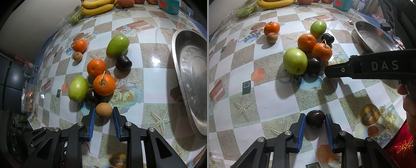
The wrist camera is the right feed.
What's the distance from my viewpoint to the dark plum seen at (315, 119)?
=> ~11.2 centimetres.
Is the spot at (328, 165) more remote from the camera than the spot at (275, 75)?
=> No.
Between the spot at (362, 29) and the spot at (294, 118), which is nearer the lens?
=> The spot at (294, 118).
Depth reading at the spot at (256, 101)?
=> ~12.7 centimetres.
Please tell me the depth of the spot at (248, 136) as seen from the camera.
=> ~10.3 centimetres.
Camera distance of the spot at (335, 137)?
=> ~6.9 centimetres.
